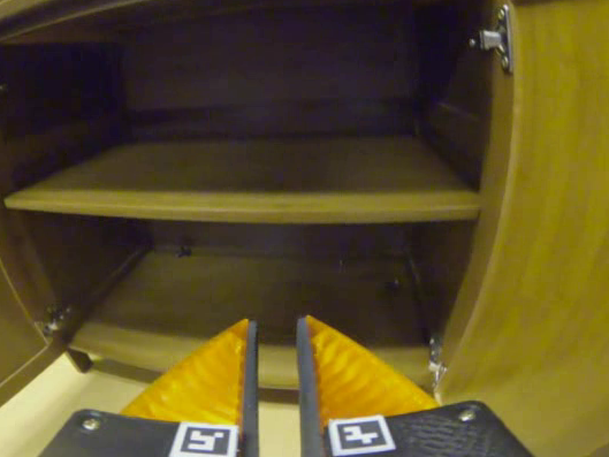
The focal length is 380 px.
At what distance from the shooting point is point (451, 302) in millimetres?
387

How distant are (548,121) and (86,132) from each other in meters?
0.55

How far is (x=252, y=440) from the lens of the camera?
0.253 feet

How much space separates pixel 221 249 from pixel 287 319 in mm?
232

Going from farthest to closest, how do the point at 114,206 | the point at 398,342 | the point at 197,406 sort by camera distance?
the point at 398,342
the point at 114,206
the point at 197,406

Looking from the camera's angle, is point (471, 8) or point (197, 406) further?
point (471, 8)

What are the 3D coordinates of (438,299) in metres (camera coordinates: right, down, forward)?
(0.170, 0.108, 0.445)

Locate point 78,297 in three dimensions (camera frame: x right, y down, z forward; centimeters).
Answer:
(-33.9, 13.5, 48.4)

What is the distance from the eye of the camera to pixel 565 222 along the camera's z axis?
0.18m

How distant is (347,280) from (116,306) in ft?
1.27

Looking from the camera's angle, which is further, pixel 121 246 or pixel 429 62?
pixel 121 246

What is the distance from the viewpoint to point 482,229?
297mm

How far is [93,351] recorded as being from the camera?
1.467 ft

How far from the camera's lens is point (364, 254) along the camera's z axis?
682 mm

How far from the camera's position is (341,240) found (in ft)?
2.18

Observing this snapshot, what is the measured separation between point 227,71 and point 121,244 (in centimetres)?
38.2

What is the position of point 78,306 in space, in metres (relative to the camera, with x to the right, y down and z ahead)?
(-0.339, 0.152, 0.483)

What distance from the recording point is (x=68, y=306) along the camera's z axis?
46.0 cm

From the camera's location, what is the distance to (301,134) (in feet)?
1.68

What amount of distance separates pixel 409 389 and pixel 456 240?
1.022 ft

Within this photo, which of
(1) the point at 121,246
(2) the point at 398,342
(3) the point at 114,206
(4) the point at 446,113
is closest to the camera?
(3) the point at 114,206

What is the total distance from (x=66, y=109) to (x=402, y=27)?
1.585 ft

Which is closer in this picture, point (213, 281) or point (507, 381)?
point (507, 381)
